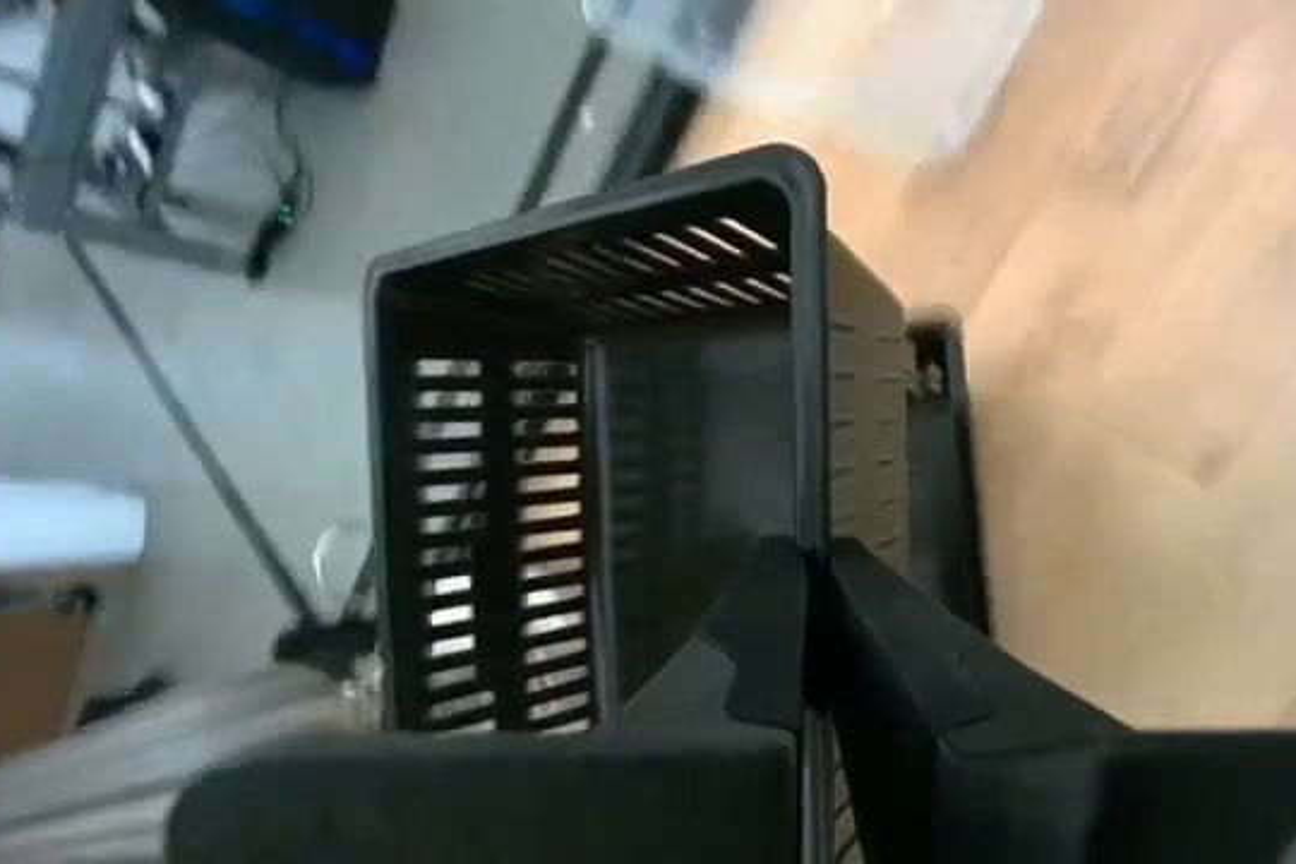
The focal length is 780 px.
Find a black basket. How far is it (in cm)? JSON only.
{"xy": [639, 356], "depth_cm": 17.7}
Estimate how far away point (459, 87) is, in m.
1.914
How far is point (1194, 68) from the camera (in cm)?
24.1
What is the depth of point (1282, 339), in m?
0.223
